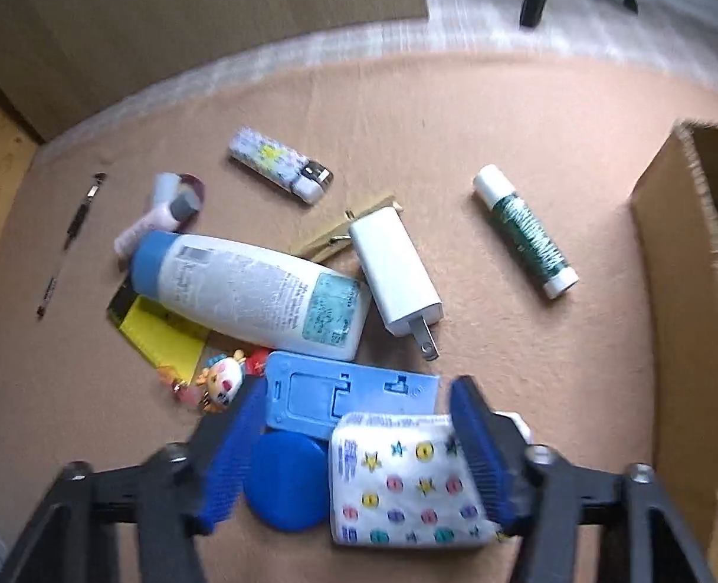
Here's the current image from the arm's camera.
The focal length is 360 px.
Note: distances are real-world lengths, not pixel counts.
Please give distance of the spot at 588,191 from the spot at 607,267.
Just about 1.7 in.
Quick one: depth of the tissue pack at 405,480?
Roughly 4.7 in.
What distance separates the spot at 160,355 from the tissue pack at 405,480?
They're about 6.6 in apart.
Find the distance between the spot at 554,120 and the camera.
The depth is 7.1 in.
